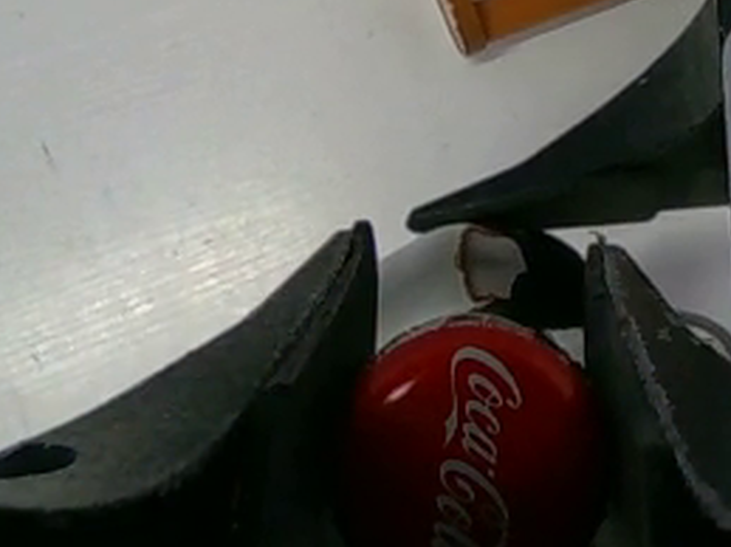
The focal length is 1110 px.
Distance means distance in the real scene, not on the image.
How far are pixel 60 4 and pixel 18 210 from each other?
0.100 metres

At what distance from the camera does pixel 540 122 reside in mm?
528

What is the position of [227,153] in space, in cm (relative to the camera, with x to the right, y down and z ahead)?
(-6.4, -5.8, 53.8)

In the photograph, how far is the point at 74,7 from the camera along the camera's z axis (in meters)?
0.545

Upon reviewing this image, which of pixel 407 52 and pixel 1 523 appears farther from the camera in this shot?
pixel 407 52

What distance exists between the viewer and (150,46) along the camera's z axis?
1.777 feet

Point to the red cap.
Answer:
[472,463]

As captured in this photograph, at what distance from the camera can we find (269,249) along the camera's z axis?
0.535 metres

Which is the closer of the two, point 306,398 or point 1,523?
point 1,523

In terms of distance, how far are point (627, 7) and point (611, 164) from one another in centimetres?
34.7

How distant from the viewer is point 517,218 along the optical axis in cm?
23.8

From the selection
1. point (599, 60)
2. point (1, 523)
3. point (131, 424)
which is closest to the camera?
point (1, 523)

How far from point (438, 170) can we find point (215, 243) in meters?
0.110

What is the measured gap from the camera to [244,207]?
1.761ft

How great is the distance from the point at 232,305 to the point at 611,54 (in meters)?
0.217

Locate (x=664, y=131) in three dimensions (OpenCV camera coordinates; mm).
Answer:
(54, -26, 195)

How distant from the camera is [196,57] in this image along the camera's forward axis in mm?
540

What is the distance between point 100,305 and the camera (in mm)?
540
